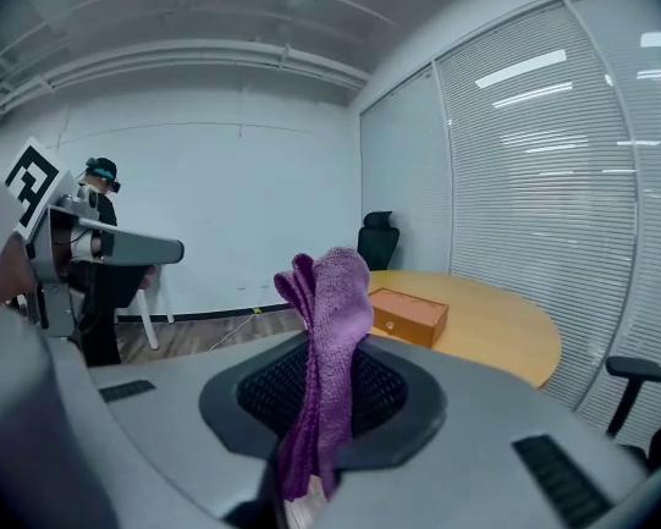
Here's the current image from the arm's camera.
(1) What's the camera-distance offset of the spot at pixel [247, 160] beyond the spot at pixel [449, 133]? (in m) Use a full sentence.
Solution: The spot at pixel [247, 160] is farther from the camera than the spot at pixel [449, 133] by 0.72 m.
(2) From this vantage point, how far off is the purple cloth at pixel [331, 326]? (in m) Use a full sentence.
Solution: The camera is separated from the purple cloth at pixel [331, 326] by 0.09 m.
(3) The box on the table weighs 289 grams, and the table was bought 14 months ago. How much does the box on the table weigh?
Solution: 289 grams
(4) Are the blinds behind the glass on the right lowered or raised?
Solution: Lowered
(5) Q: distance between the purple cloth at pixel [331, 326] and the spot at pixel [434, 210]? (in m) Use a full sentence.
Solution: A straight line from the purple cloth at pixel [331, 326] to the spot at pixel [434, 210] would be 1.51 m long.
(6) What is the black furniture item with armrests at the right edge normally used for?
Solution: Sitting on
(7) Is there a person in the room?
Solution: Yes, a person is standing on the left side.
